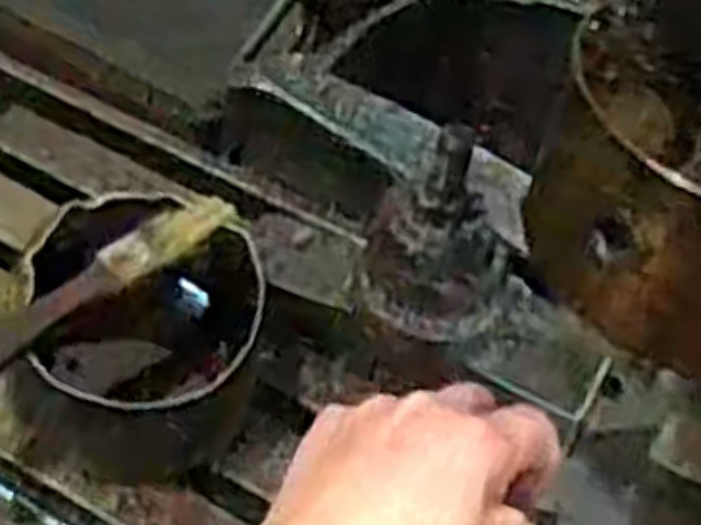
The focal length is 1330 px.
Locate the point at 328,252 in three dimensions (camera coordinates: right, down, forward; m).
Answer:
(-0.010, -0.005, 0.612)

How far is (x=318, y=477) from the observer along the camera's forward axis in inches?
17.30

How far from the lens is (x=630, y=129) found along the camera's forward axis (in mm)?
415

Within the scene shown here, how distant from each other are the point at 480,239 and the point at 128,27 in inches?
48.45

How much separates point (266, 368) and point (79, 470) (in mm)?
91

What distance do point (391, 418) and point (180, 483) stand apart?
12.4 centimetres

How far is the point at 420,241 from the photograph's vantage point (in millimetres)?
524

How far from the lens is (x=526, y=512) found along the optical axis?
498 mm

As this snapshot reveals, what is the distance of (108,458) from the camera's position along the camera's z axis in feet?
1.766

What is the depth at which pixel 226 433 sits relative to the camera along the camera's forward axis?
0.551m

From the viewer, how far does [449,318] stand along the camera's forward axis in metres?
0.543

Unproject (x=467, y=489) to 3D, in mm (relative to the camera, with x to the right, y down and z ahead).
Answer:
(36, 71, 435)

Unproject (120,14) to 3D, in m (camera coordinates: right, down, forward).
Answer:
(-0.297, -0.320, 1.680)

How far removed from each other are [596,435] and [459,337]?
3.14 inches

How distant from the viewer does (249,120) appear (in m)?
0.742

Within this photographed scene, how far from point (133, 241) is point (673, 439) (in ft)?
0.744

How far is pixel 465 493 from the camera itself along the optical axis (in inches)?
17.12
